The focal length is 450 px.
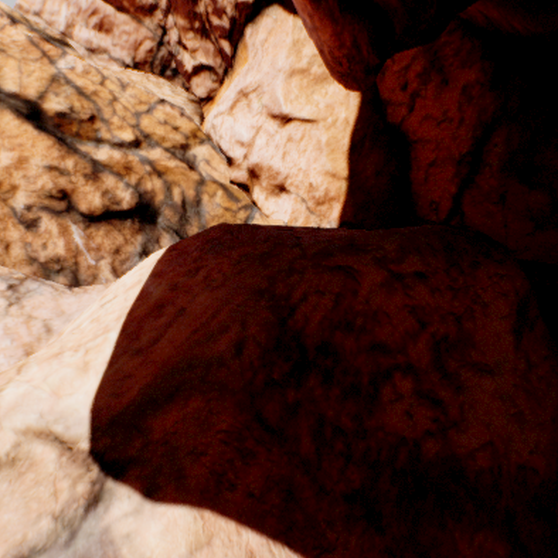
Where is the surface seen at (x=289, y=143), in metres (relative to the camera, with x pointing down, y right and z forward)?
(-5.42, 0.40, 17.71)

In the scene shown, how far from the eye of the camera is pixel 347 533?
2.37m

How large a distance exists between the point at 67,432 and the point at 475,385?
2.49m

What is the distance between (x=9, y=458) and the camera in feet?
7.18

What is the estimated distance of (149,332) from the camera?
2.51 metres

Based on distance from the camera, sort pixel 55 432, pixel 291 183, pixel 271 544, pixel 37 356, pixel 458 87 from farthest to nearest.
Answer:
pixel 291 183 → pixel 458 87 → pixel 37 356 → pixel 55 432 → pixel 271 544

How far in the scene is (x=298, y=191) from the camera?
59.0 ft

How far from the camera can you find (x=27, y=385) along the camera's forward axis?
2379mm

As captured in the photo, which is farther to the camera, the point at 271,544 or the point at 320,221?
the point at 320,221

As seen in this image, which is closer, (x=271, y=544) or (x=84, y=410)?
(x=271, y=544)

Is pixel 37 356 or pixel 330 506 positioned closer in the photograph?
pixel 330 506

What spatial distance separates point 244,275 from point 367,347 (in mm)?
840

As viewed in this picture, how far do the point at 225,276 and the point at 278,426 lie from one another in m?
0.86

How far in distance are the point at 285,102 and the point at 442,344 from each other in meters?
16.8

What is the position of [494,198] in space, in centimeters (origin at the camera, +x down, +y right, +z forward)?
(-263, 691, 1495)

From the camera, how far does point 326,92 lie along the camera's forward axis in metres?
17.9

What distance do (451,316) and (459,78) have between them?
14.3 m

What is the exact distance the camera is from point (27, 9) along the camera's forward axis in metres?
33.5

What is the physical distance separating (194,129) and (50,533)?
63.8 feet

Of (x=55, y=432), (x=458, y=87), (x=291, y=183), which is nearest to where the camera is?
(x=55, y=432)

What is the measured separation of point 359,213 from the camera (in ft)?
57.2

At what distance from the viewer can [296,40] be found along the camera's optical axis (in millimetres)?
18291

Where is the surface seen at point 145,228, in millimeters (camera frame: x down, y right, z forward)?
(-1922, -5055, 16629)
